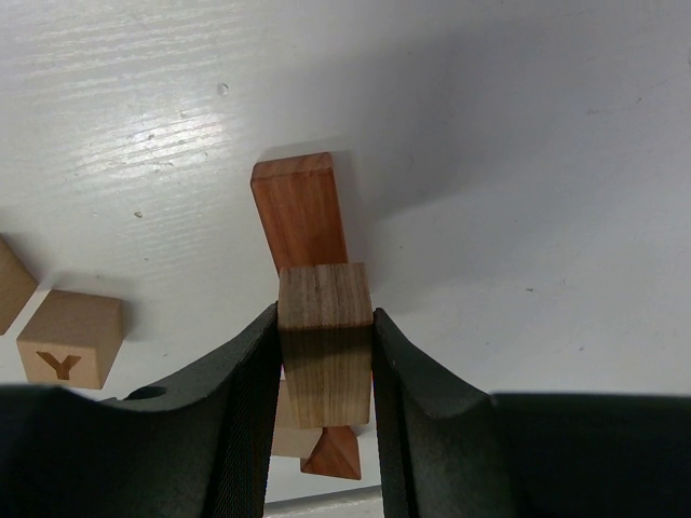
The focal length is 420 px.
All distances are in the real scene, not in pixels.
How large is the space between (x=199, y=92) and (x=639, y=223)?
7.59 inches

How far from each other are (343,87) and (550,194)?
98 millimetres

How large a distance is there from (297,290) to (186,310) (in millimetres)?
91

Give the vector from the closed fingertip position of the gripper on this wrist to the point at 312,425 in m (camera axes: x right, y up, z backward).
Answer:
(-0.006, -0.045, -0.012)

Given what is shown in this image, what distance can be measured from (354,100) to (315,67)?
17 millimetres

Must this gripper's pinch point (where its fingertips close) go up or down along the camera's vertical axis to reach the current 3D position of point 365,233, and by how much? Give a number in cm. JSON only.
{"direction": "up", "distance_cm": 3.0}

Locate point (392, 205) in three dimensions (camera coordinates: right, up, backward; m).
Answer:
(0.020, 0.023, -0.174)

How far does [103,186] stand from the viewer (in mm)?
159

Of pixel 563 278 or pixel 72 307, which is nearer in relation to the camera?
pixel 72 307

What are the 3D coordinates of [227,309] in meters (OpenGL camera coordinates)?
(-0.056, -0.023, -0.204)

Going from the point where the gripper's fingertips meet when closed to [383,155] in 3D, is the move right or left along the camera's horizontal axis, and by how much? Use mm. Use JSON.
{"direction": "right", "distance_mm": 21}

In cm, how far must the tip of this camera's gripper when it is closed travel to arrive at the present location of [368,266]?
5.0

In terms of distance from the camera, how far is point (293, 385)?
145 mm

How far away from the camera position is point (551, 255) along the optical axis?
0.197 m

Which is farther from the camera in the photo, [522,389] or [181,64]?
[522,389]

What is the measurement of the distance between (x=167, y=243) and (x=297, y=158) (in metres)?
0.069

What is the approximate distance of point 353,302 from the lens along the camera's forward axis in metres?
0.133

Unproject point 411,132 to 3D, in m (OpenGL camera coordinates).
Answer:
(0.025, 0.047, -0.155)

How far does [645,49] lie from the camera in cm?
14.2

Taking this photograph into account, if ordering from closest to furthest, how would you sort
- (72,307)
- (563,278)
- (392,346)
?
(392,346) < (72,307) < (563,278)

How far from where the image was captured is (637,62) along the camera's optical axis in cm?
14.4

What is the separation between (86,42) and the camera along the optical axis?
0.129 m

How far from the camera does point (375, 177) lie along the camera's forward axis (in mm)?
165

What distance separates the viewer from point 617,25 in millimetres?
136

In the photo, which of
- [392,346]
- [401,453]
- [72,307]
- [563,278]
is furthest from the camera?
[563,278]

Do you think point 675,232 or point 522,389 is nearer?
point 675,232
